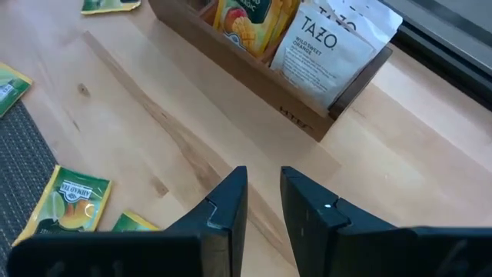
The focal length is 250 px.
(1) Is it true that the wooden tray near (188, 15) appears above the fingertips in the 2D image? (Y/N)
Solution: Y
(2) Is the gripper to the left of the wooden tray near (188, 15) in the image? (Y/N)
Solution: N
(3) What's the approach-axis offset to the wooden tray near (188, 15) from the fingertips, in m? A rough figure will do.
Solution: 0.17 meters
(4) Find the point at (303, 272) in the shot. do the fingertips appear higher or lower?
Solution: higher
